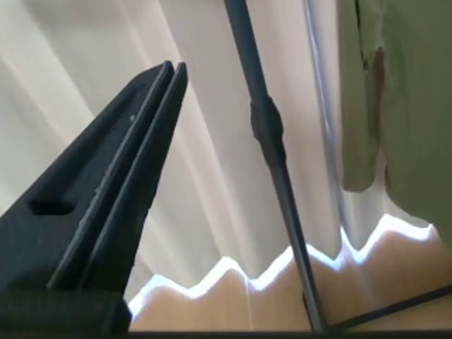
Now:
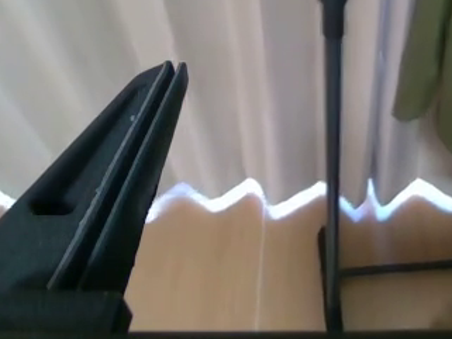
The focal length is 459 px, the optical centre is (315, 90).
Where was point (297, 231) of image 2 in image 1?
[281, 297]
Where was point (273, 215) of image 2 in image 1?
[257, 287]
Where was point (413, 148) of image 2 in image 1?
[374, 196]
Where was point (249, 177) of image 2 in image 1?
[224, 256]
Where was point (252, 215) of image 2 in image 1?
[235, 292]
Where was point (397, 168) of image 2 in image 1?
[364, 216]
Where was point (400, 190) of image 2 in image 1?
[372, 230]
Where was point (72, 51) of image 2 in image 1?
[17, 190]
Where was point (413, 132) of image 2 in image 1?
[371, 184]
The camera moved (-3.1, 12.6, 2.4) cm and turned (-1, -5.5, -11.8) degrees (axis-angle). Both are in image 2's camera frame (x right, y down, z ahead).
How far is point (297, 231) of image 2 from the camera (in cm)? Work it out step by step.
Match in image 1: (281, 297)
Lens distortion: small
With the camera's turn undone = (281, 297) rotated by (1, 5.5, 11.8) degrees = (285, 279)
Shift in y = 279 - 231 = 48 px
Pixels from centre = 279 - 90 = 189 px
Depth = (focal length * move down - pixels from centre * move ahead) / shift = (459 * 12.6 - 189 * 2.4) / 48 = (5783.4 - 453.6) / 48 = 5329.8 / 48 = 111.0 cm
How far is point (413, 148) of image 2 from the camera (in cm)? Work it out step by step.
Match in image 1: (374, 196)
Lens distortion: small
With the camera's turn undone = (374, 196) rotated by (1, 5.5, 11.8) degrees = (396, 204)
Shift in y = 204 - 148 = 56 px
Pixels from centre = 204 - 90 = 114 px
Depth = (focal length * move down - pixels from centre * move ahead) / shift = (459 * 12.6 - 114 * 2.4) / 56 = (5783.4 - 273.6) / 56 = 5509.8 / 56 = 98.4 cm
